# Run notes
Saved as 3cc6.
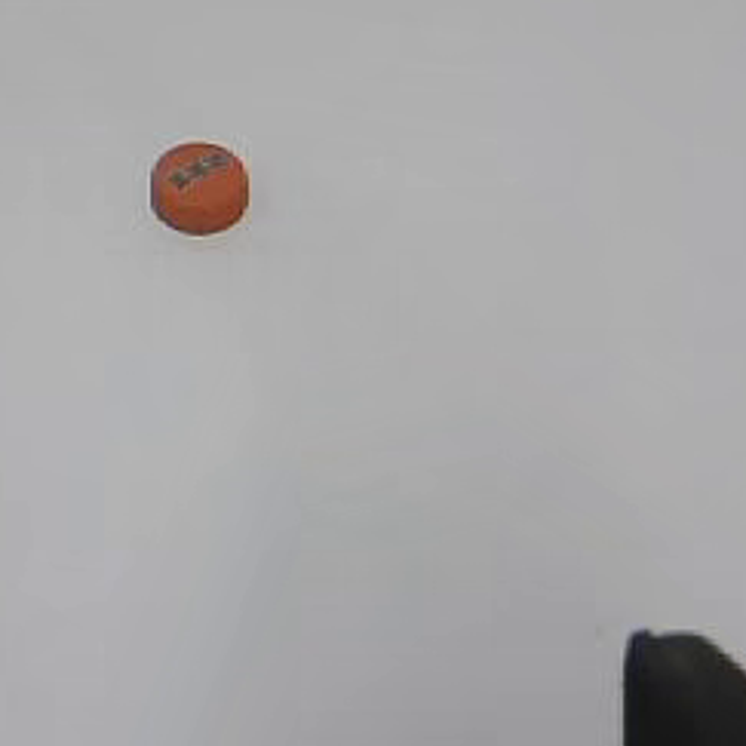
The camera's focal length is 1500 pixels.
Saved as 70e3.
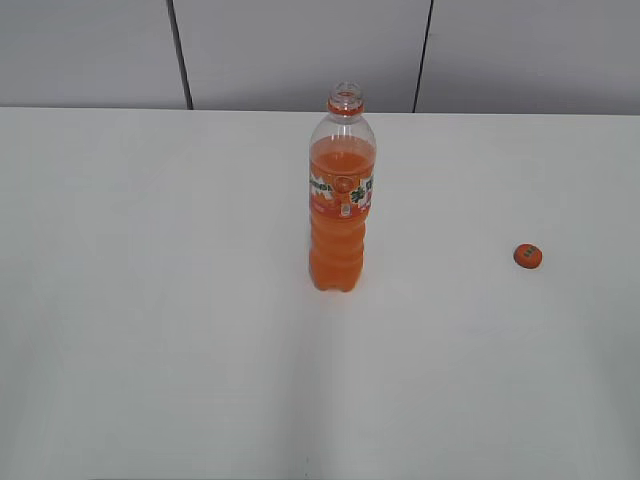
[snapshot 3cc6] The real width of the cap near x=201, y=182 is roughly 0.029 m.
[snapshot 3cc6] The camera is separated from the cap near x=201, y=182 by 0.451 m.
